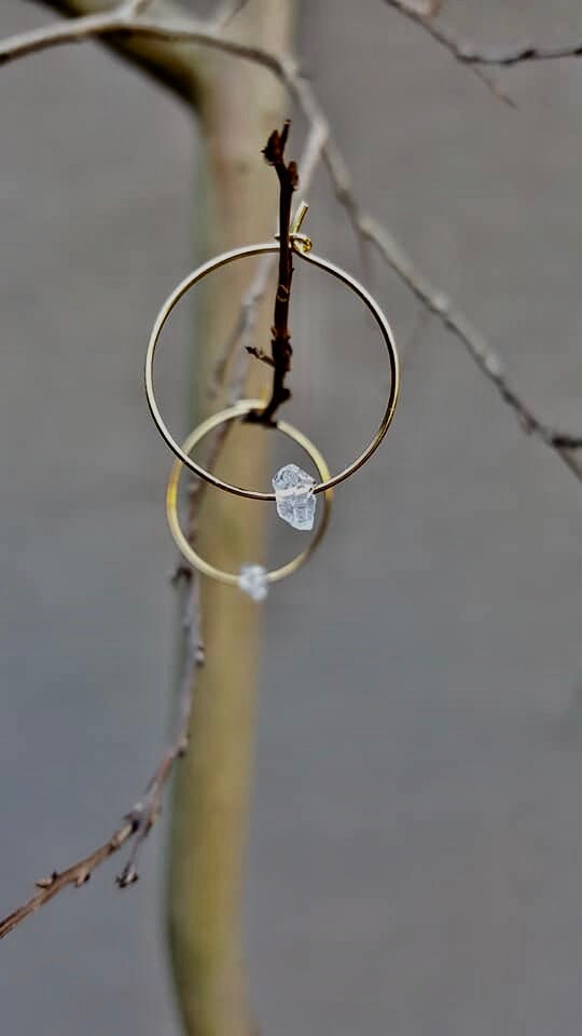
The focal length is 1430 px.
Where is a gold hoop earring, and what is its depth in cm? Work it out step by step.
Position in the image: (337, 275)
Edge pixels: (146, 355), (398, 368)
Size in pixels = √((398 - 146)² + (368 - 355)²) = 252 px
Physical size ≈ 3.0 cm
Distance from the camera = focal length × physical size / size in pixels = 1430 × 3.0 / 252 = 17.0 cm
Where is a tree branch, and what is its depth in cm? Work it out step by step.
Position in the image: (283, 282)
Edge pixels: (271, 424), (288, 120)
Size in pixels = √((288 - 271)² + (424 - 120)²) = 304 px
Physical size ≈ 3.4 cm
Distance from the camera = focal length × physical size / size in pixels = 1430 × 3.4 / 304 = 16.0 cm
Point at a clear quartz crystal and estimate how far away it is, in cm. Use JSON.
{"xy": [295, 496], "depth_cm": 17.4}
